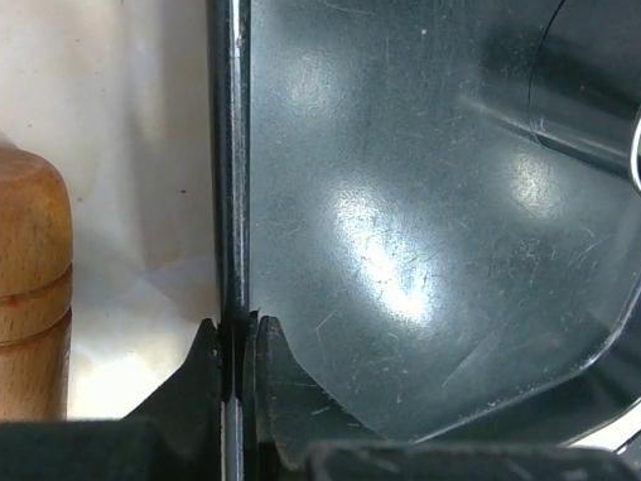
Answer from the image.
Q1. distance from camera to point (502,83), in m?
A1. approx. 0.163 m

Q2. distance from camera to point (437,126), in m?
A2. approx. 0.159 m

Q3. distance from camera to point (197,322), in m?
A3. approx. 0.151 m

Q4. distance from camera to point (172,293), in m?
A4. approx. 0.141 m

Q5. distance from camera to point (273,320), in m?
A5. approx. 0.150 m

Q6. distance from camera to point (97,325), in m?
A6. approx. 0.134 m

